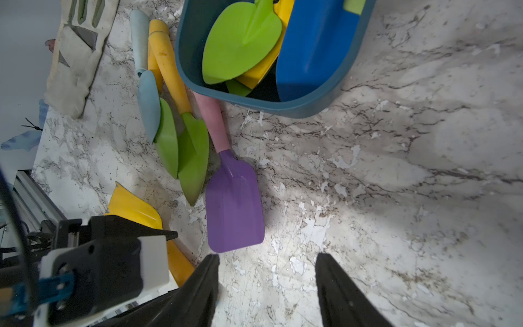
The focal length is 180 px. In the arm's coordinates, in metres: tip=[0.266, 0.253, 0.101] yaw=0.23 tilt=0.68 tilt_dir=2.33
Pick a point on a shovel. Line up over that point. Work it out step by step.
Shovel: pixel (193, 139)
Where the gripper would land: (300, 227)
Offset right in the picture ≈ -0.132 m
Offset up in the picture ≈ 0.094 m
Picture right, in the arm's axes = (cos(yaw), sin(yaw)) = (cos(0.23), sin(0.23)) = (0.974, 0.228)
Picture up, in the arm's axes = (-sin(yaw), cos(yaw)) = (-0.228, 0.974)
Move = offset right × picture right + offset up × picture up = -0.132 × (0.974, 0.228) + 0.094 × (-0.228, 0.974) = (-0.150, 0.061) m
Target = tip + move = (0.266, 0.253) + (-0.150, 0.061) = (0.116, 0.314) m
Length of the move = √((-0.150)² + 0.061²) = 0.162 m
Lined up before the move (within 0.02 m)? 0.162 ≥ 0.02, so no
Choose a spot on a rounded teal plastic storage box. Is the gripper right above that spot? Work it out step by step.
Rounded teal plastic storage box: pixel (200, 12)
Where the gripper would land: (300, 227)
Offset right in the picture ≈ -0.085 m
Offset up in the picture ≈ 0.199 m
Picture right, in the arm's axes = (cos(yaw), sin(yaw)) = (cos(0.23), sin(0.23)) = (0.974, 0.228)
Picture up, in the arm's axes = (-sin(yaw), cos(yaw)) = (-0.228, 0.974)
Move = offset right × picture right + offset up × picture up = -0.085 × (0.974, 0.228) + 0.199 × (-0.228, 0.974) = (-0.128, 0.174) m
Target = tip + move = (0.266, 0.253) + (-0.128, 0.174) = (0.138, 0.427) m
Length of the move = √((-0.128)² + 0.174²) = 0.216 m
Lined up (within 0.02 m)? 0.216 ≥ 0.02, so no
